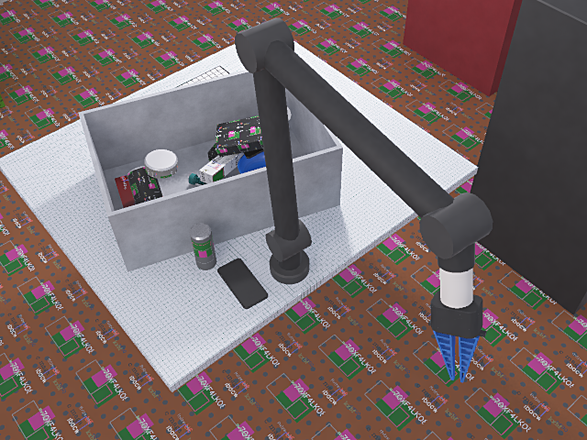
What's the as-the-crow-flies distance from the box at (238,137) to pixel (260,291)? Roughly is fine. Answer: From the box at (238,137) to pixel (260,291) it is 0.5 m.
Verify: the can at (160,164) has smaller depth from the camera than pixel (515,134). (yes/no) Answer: yes
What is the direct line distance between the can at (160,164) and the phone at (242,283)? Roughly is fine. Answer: The direct distance between the can at (160,164) and the phone at (242,283) works out to 0.4 m.
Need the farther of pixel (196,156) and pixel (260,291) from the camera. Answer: Of pixel (196,156) and pixel (260,291), the one sitting further away is pixel (196,156).
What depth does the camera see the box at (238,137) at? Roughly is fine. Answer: From where the picture was taken, the box at (238,137) is about 1.9 m away.
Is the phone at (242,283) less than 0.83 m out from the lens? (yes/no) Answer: no
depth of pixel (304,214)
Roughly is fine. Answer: Pixel (304,214) is at a depth of 1.8 m.
